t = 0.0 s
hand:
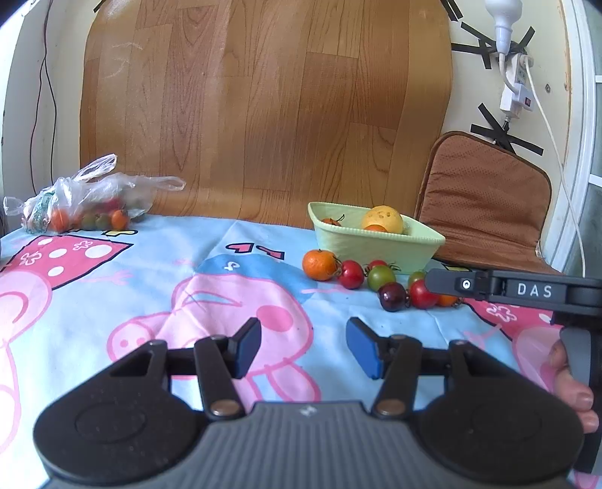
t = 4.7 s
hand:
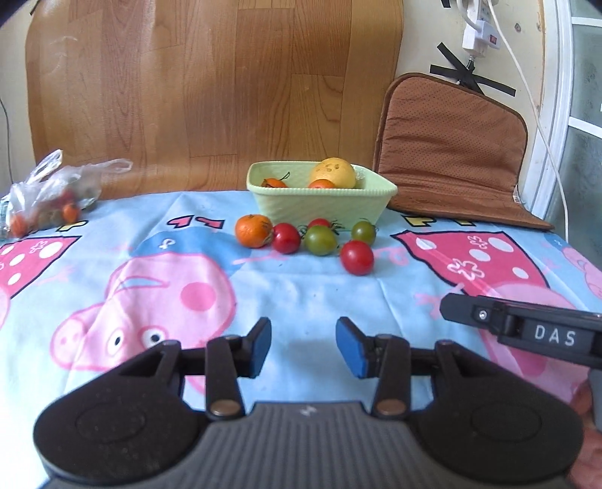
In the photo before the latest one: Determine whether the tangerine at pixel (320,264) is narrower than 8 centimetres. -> yes
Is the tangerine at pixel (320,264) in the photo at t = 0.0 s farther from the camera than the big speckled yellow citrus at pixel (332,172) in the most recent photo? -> no
